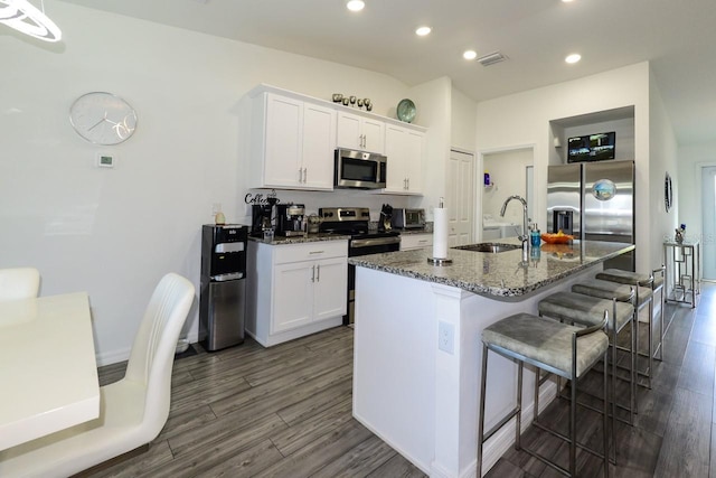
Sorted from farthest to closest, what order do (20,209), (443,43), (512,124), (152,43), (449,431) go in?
(512,124) → (443,43) → (152,43) → (20,209) → (449,431)

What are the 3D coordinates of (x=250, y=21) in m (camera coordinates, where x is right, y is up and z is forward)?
(-0.94, 1.88, 2.96)

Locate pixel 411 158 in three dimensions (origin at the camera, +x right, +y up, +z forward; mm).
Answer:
(696, 1055, 4469)

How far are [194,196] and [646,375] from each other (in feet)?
12.8

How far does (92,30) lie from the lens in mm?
2582

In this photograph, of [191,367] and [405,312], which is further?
[191,367]

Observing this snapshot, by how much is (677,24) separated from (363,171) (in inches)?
121

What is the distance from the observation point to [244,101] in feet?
10.9

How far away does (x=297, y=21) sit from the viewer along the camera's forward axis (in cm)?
300

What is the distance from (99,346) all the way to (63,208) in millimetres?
1090

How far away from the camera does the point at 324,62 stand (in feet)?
12.8

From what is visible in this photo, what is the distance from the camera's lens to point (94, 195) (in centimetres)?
263

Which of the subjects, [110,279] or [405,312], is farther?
[110,279]

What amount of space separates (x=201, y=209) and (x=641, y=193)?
463cm

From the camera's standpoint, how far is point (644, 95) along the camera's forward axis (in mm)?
3723

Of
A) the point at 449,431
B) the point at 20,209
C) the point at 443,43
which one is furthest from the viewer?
the point at 443,43

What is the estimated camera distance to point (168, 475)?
1572 mm

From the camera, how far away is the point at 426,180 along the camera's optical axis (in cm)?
468

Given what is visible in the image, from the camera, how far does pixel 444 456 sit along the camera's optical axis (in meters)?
1.51

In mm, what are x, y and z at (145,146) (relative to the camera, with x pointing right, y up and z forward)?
(-1756, 769, 2826)

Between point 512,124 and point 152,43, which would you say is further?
point 512,124

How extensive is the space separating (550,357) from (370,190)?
123 inches

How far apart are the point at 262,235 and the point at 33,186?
166 centimetres
